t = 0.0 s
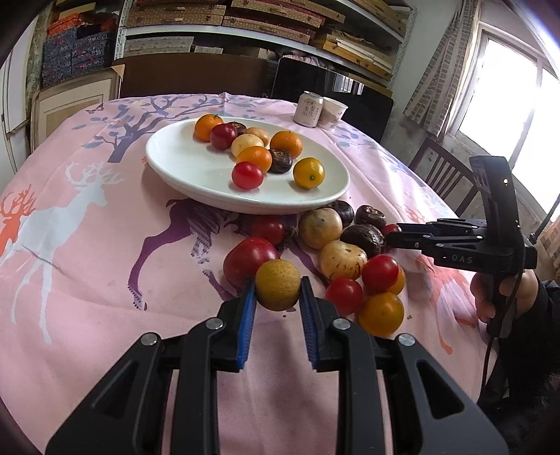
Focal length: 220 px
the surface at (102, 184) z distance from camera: 18.6 centimeters
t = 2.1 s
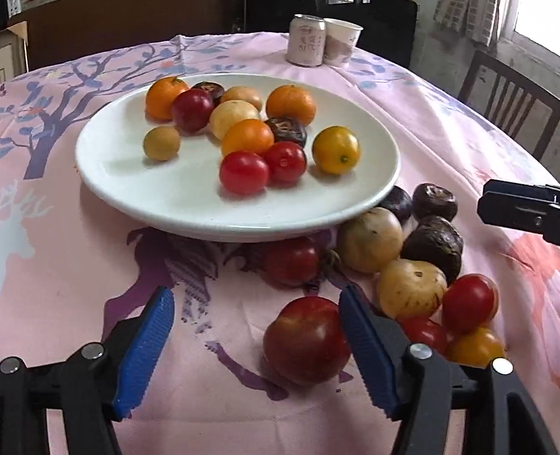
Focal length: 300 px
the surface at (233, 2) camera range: 95.1 centimeters
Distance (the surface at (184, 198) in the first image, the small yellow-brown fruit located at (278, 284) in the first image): 15.1 centimeters
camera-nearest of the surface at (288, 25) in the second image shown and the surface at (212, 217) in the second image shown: the surface at (212, 217) in the second image shown
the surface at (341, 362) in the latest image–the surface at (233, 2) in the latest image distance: 127.2 centimeters
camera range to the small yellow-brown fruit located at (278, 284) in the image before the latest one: 10.8 centimeters
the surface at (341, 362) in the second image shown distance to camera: 12.2 centimeters
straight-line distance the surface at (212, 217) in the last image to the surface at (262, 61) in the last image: 39.2 centimeters
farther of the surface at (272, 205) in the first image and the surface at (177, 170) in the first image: the surface at (177, 170) in the first image
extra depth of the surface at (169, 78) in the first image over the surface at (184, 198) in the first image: 61.0 centimeters
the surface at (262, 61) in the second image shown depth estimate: 46.0 centimeters
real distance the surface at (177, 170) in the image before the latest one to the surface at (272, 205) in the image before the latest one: 13.0 centimeters
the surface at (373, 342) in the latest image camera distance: 8.6 centimeters
